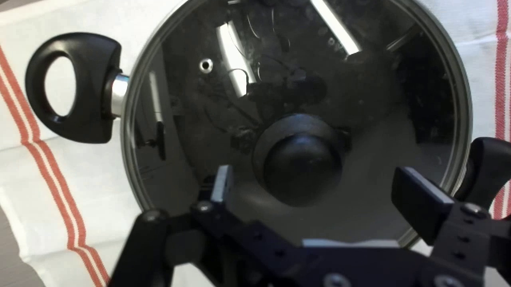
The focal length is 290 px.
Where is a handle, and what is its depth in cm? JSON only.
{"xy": [95, 94], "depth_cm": 21.1}
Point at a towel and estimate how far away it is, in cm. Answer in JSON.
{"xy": [103, 179], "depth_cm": 34.4}
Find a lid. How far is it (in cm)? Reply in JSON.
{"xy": [296, 95], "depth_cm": 18.8}
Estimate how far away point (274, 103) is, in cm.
19.0
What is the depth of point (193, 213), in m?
0.111
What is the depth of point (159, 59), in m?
0.193
